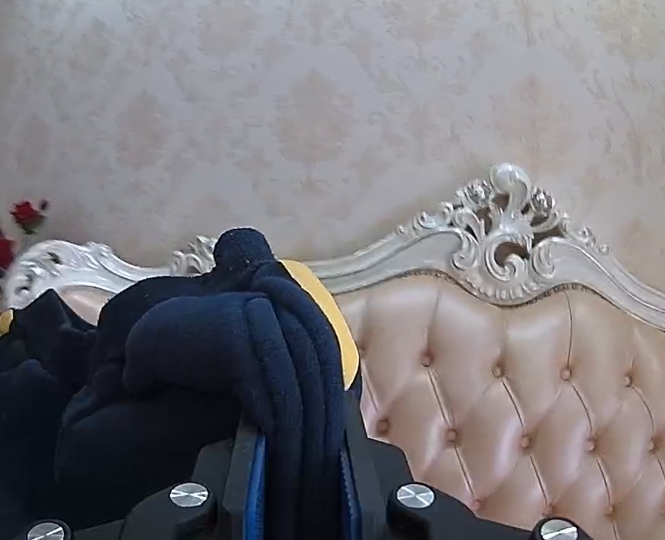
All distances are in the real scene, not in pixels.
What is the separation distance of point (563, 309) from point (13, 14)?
1.98 m

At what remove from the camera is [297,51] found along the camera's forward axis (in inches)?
41.16

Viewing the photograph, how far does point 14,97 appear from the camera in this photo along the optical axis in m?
1.29

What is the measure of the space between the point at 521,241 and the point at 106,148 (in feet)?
3.53

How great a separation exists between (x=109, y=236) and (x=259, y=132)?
1.636 ft

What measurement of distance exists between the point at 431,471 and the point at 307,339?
0.75 m

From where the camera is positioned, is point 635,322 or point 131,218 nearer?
point 635,322

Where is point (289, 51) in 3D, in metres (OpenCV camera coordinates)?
(-0.096, -0.522, 1.050)

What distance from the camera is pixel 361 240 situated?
1.02 metres

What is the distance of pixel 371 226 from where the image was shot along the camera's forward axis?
1019mm

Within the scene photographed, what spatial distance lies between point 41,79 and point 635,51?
1.69m

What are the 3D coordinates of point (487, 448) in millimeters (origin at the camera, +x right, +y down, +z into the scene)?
(267, 300, 741)

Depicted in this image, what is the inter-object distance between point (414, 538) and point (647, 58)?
1171mm

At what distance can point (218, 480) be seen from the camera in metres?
0.08

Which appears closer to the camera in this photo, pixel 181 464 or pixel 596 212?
pixel 181 464

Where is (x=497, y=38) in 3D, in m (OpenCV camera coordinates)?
(0.376, -0.515, 0.932)

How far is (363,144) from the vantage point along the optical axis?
40.14 inches

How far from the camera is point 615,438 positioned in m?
0.69

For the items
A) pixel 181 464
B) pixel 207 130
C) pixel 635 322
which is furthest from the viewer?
pixel 207 130

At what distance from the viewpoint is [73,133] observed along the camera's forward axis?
47.89 inches

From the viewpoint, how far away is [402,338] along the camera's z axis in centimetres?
84.2

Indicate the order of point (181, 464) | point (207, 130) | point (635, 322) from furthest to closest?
point (207, 130), point (635, 322), point (181, 464)
